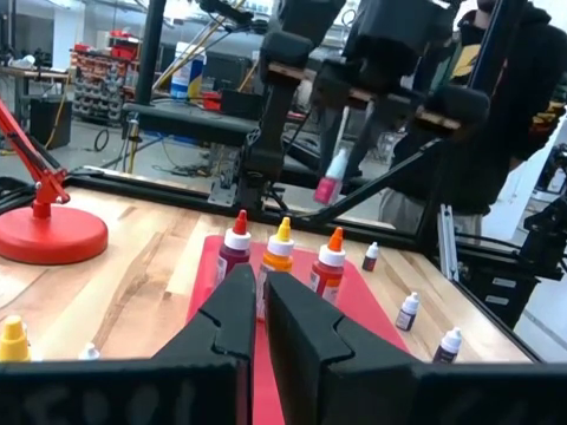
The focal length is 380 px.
Say how the jaws should travel, in their own frame, to arrive at the red tray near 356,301.
right by 14.4 centimetres, down by 20.1 centimetres, forward by 30.6 centimetres
Give me the fingertip distance to the orange-yellow bottle near 277,257.
31.7 centimetres
